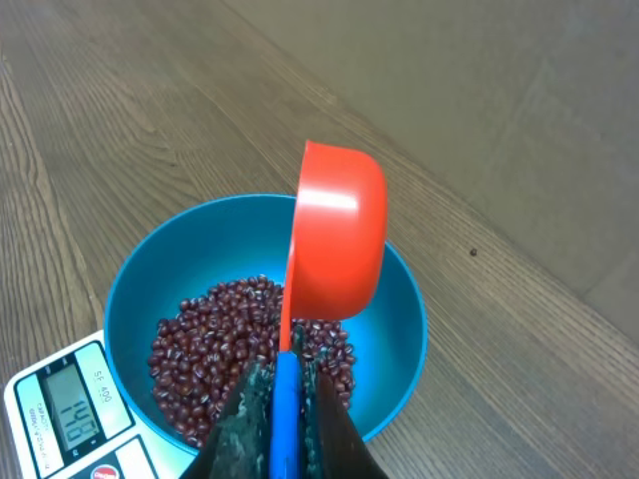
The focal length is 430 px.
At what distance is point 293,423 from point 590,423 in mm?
337

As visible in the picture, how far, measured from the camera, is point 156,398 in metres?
0.228

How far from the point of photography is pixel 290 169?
0.481 m

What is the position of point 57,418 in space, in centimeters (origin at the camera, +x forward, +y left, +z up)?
(25.5, 15.9, -10.9)

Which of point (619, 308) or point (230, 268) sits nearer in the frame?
point (230, 268)

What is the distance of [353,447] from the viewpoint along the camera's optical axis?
0.063 metres

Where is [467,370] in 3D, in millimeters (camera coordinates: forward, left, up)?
(339, -114, -101)

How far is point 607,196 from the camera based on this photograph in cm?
36.1

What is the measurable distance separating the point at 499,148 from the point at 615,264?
0.143 m

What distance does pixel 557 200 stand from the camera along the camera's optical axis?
1.306 ft

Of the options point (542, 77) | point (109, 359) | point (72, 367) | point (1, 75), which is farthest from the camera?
point (1, 75)

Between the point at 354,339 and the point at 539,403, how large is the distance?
6.15 inches

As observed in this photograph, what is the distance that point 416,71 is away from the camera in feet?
1.587

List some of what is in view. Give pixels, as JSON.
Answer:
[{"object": "red plastic scoop", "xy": [334, 233]}]

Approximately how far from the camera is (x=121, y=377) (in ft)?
0.641

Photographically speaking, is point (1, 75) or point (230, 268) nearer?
point (230, 268)

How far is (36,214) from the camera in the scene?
38.2 centimetres
